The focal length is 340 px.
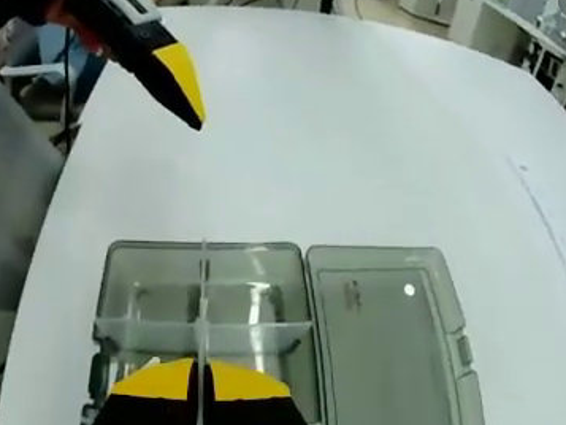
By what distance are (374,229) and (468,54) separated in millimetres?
731

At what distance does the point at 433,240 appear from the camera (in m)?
0.28

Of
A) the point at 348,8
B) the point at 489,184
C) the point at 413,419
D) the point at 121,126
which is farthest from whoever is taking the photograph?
the point at 348,8

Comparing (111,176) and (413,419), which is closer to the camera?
(413,419)

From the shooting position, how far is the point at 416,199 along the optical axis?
12.34 inches

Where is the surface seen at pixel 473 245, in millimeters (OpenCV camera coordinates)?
(190, 30, 291)

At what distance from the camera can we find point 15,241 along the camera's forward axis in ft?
0.66

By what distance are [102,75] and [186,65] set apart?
0.31 m

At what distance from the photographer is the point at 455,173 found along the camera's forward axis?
1.167 ft

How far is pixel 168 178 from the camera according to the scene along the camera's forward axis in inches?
10.85

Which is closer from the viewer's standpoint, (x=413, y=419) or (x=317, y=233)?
(x=413, y=419)

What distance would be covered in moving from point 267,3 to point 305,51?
2.29 metres

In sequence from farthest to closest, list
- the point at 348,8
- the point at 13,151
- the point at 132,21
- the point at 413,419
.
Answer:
the point at 348,8
the point at 13,151
the point at 413,419
the point at 132,21

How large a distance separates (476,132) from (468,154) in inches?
3.09

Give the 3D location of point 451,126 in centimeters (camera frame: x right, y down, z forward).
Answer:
(24.6, -11.8, 42.6)

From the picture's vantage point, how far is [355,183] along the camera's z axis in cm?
31.2

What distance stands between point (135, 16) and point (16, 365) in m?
0.23

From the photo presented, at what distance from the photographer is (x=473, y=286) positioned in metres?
0.26

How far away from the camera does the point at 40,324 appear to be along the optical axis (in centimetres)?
17.2

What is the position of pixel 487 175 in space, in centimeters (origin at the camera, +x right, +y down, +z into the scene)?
(26.6, -4.5, 37.0)

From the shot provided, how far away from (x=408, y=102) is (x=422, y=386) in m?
0.38

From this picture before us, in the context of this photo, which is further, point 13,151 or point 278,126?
point 278,126

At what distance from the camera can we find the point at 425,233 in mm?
287
